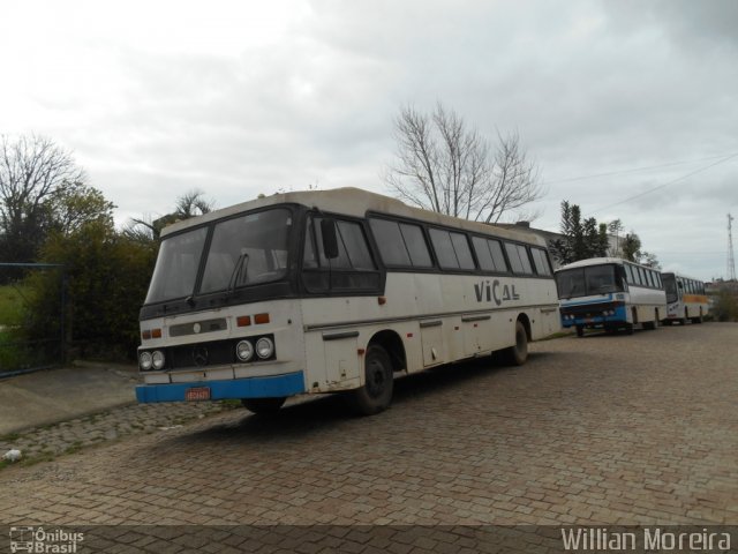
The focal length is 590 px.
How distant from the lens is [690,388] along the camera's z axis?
884cm

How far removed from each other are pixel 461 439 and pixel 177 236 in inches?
168

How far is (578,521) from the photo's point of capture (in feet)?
12.7

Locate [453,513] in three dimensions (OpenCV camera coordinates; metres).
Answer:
(0.59, 1.65, 4.11)

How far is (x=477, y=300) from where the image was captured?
1079cm

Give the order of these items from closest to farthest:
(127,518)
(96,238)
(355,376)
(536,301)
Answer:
(127,518), (355,376), (96,238), (536,301)

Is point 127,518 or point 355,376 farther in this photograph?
point 355,376

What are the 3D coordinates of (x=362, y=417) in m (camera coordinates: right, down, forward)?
(-0.08, 1.78, 7.45)

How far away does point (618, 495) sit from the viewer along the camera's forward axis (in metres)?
4.31

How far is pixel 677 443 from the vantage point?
5.68 metres

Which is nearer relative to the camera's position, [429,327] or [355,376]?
[355,376]

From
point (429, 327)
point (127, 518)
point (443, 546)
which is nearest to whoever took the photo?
point (443, 546)

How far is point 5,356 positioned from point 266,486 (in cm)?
740

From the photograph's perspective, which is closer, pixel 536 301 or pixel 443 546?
pixel 443 546

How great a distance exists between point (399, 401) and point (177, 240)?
13.0ft

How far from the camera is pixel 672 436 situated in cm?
594

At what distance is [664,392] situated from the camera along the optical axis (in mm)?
8484

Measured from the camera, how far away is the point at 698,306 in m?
42.9

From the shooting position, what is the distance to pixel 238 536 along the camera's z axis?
3908 mm

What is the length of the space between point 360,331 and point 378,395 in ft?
3.29

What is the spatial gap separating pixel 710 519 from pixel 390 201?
19.2ft

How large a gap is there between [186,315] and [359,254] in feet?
7.47

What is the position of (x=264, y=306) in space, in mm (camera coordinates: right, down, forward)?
(-1092, 308, 6137)
